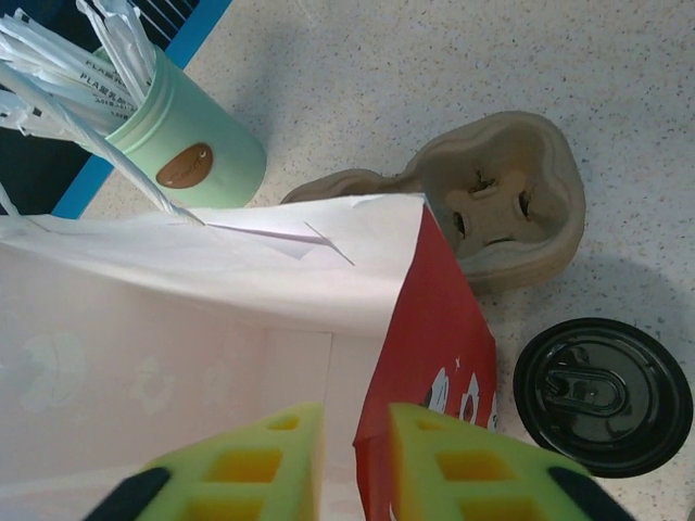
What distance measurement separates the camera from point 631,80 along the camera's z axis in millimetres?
343

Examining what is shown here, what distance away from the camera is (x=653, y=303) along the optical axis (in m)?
0.296

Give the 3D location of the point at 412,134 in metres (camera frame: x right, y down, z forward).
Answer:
(0.060, -0.125, 0.407)

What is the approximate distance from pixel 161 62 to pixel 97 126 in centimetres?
7.1

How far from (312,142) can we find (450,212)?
0.662 feet

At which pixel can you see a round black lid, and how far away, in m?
[603, 396], 0.256 m

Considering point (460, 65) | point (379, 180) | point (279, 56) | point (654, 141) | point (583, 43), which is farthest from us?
point (279, 56)

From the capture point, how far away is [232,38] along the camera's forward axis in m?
0.549

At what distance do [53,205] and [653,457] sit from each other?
2.392 ft

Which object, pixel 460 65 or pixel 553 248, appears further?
pixel 460 65

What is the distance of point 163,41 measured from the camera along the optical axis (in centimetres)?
60.4

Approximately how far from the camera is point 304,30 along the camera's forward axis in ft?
1.648

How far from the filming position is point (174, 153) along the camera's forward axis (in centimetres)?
36.6

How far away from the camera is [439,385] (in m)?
0.135

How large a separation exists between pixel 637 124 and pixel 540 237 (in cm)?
15.5

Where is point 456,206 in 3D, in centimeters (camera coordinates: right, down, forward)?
(7.9, -4.3, 31.2)

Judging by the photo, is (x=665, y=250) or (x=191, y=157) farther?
(x=191, y=157)

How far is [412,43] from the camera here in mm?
437
